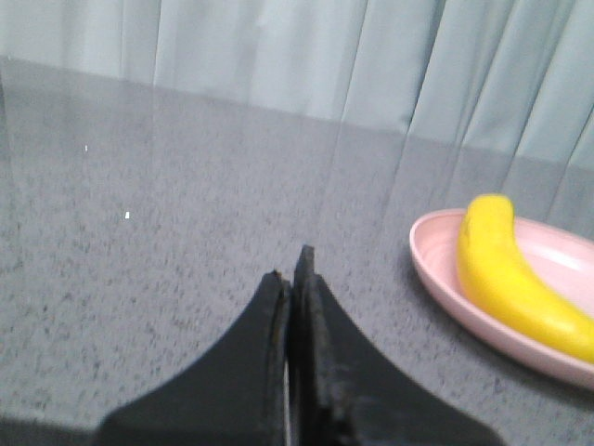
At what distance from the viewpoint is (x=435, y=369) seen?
244mm

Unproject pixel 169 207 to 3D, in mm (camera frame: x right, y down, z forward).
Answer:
(-102, 4, 361)

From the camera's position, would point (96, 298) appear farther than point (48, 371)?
Yes

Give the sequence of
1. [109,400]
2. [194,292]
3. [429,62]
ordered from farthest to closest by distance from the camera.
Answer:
[429,62], [194,292], [109,400]

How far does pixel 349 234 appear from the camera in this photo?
1.233ft

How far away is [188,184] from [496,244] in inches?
10.19

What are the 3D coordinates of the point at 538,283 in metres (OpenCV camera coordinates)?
(0.143, 0.048, 0.272)

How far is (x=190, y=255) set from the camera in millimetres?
302

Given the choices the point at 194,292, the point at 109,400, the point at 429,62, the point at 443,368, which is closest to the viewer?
the point at 109,400

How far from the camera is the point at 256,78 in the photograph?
0.752 metres

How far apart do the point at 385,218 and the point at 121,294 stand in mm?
248

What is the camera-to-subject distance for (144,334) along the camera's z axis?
228mm

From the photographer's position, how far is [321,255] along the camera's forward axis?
334 mm

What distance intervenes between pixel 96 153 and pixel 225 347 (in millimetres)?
407

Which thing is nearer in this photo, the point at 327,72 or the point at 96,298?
the point at 96,298

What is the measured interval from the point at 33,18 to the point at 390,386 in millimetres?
851

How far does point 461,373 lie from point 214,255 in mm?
166

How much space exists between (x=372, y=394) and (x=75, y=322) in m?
0.203

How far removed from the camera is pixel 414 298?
304mm

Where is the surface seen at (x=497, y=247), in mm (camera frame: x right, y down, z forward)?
(132, 30, 303)

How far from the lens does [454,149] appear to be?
745 mm

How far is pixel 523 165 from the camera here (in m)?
0.726

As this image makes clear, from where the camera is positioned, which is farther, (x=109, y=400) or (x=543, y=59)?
(x=543, y=59)
